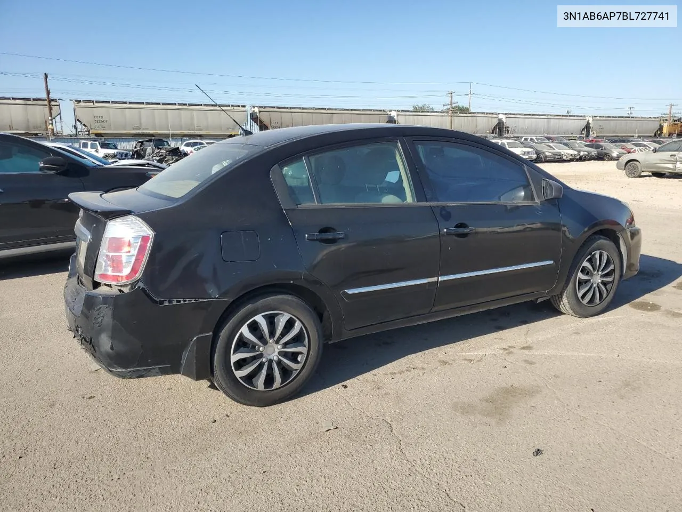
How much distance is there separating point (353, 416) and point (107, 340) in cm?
143

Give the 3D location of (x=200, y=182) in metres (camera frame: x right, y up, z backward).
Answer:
(-0.85, 0.44, -3.11)

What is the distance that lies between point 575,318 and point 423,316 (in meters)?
1.74

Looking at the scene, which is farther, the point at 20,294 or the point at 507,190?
the point at 20,294

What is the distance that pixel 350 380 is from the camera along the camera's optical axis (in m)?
3.46

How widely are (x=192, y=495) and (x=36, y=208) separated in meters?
4.89

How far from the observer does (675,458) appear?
2.58m

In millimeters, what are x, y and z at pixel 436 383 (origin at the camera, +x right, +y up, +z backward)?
(629, -836, -3387)

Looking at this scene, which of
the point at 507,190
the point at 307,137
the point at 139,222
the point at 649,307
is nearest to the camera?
the point at 139,222

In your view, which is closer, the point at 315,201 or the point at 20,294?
the point at 315,201

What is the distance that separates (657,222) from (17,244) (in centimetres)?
1016

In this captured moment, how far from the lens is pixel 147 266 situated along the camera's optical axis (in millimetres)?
2738

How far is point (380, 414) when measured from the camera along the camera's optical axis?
301 centimetres

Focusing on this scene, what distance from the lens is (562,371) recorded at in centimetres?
355

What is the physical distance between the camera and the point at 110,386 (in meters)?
3.37

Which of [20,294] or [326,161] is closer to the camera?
[326,161]

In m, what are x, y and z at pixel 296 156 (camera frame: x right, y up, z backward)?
(-0.28, 0.63, -3.24)

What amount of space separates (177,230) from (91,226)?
26.2 inches

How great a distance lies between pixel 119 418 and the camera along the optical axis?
118 inches

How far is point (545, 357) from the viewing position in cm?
379

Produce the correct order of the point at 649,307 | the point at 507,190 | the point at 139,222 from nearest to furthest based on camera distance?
the point at 139,222 < the point at 507,190 < the point at 649,307

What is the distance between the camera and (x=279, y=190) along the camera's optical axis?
10.3 feet

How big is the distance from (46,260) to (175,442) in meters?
5.30
